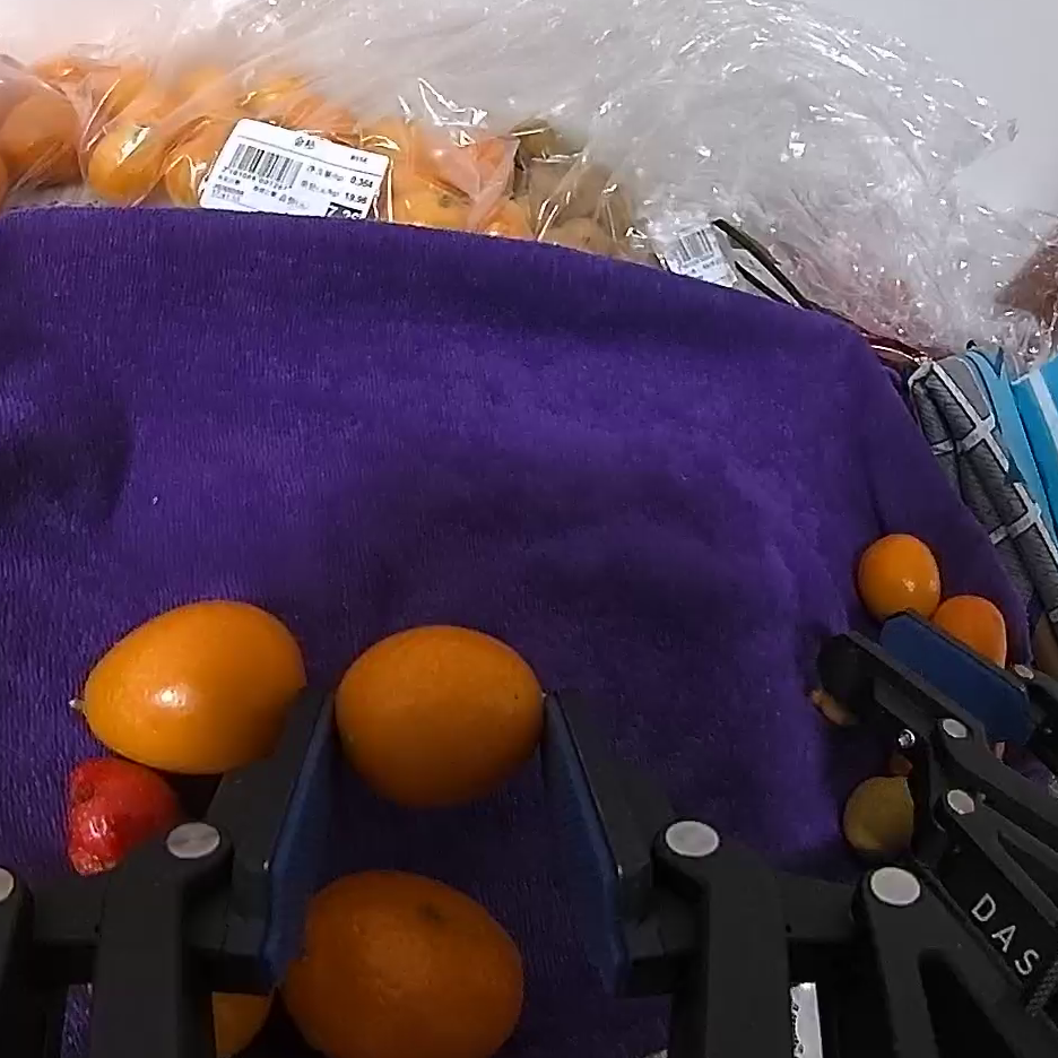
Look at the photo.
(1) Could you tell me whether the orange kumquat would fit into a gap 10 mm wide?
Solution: no
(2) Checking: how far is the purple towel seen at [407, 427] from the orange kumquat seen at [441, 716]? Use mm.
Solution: 102
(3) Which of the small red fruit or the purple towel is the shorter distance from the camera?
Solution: small red fruit
